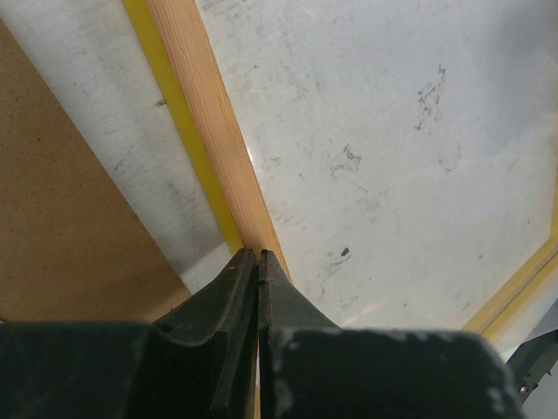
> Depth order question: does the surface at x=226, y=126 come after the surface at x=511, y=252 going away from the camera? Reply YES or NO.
NO
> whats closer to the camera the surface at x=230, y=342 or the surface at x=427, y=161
surface at x=230, y=342
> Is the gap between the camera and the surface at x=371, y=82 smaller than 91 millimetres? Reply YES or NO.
NO
